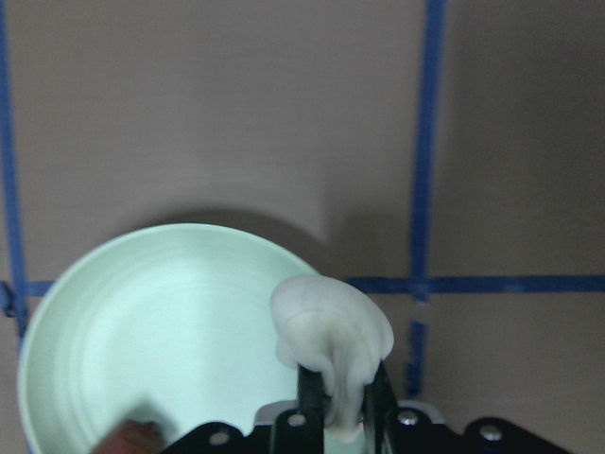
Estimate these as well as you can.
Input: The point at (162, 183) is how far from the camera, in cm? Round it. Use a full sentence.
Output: The point at (162, 183) lies at roughly 25cm from the camera.
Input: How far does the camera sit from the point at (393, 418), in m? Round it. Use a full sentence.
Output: The distance between the lens and the point at (393, 418) is 0.11m.
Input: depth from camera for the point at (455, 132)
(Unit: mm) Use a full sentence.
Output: Relative to the camera, the point at (455, 132) sits at a depth of 235mm.
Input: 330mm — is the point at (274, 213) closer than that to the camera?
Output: yes
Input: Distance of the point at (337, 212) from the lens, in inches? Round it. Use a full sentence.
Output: Seen from the camera, the point at (337, 212) lies at a depth of 10in.
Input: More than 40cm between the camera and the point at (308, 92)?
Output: no
